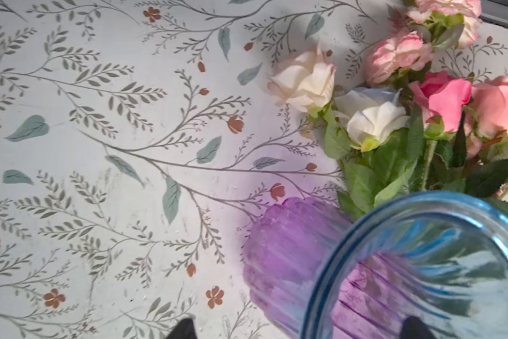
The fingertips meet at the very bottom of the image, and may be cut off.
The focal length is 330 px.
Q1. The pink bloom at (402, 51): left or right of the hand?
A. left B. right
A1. B. right

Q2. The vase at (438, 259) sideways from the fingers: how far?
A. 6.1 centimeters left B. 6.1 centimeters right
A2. B. 6.1 centimeters right

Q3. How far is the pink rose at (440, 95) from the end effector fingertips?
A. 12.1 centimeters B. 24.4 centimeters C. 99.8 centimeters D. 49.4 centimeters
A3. B. 24.4 centimeters

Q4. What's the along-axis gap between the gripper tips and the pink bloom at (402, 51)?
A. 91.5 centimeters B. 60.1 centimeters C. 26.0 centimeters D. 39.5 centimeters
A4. C. 26.0 centimeters

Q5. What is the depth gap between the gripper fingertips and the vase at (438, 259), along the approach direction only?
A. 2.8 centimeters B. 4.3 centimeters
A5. B. 4.3 centimeters

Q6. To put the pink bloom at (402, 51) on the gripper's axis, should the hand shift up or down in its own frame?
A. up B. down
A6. A. up

